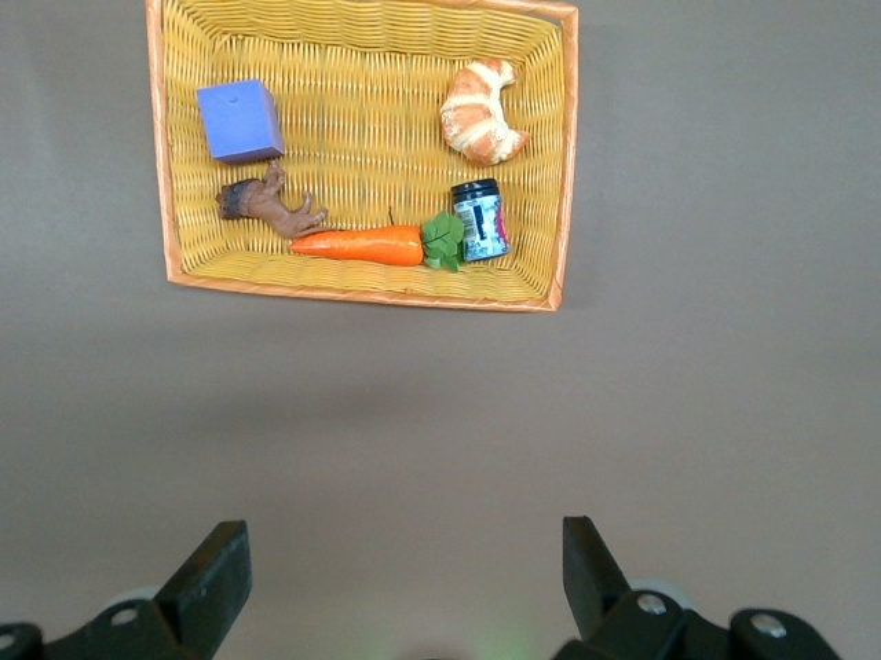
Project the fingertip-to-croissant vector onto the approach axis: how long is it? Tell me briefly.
Something like 38.1 cm.
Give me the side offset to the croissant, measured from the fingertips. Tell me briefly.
Just about 4.3 cm right.
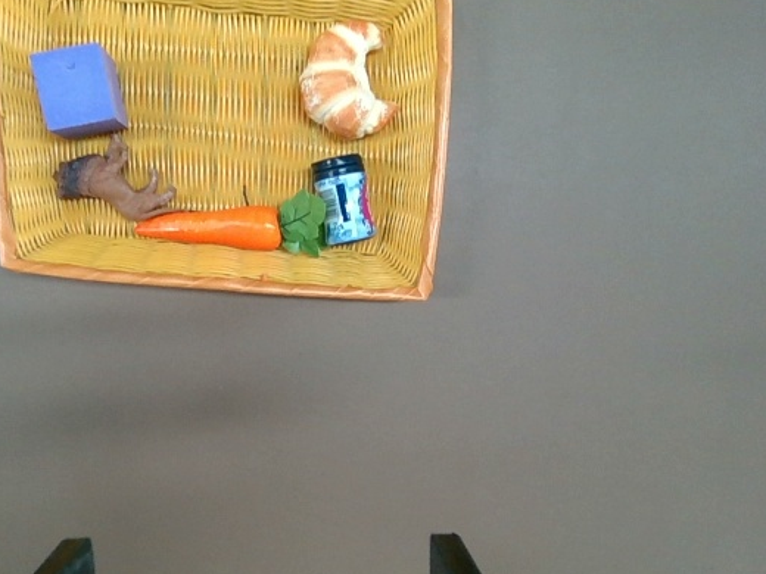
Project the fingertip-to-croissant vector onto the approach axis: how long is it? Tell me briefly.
Something like 36.8 cm.
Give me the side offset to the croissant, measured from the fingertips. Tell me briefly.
Just about 4.7 cm right.
